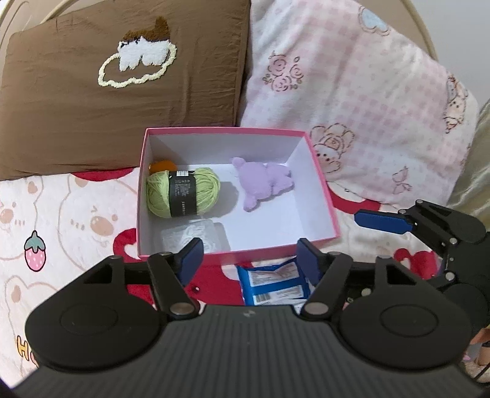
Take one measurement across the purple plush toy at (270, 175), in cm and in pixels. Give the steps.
Actual size ≈ 10.3 cm
Edges: (240, 184), (290, 171)
Size in the image = √((290 − 240)² + (184 − 171)²) = 52 px
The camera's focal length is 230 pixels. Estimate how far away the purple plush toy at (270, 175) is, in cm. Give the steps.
Depth = focal length × actual size ÷ size in the image = 230 × 10.3 ÷ 52 = 45.6 cm
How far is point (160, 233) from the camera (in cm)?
35.6
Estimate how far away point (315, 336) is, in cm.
4.9
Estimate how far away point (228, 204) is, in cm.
42.1
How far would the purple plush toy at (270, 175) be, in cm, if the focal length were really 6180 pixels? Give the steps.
Depth = focal length × actual size ÷ size in the image = 6180 × 10.3 ÷ 52 = 1224.1 cm
